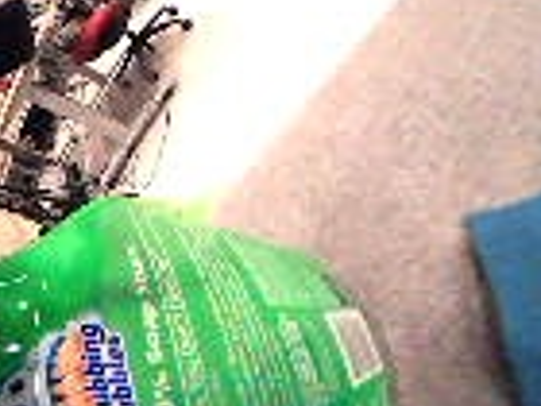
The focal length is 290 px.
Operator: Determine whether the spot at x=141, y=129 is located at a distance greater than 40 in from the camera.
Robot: Yes.
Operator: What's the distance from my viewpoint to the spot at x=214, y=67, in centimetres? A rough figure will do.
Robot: About 142 cm.
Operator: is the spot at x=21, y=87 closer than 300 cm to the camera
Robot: Yes.
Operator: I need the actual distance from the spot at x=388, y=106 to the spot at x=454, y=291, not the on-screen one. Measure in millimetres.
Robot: About 133 mm.
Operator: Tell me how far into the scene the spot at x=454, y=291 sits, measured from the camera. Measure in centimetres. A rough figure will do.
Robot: About 15 cm.
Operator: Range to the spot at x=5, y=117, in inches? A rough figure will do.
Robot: About 44 in.
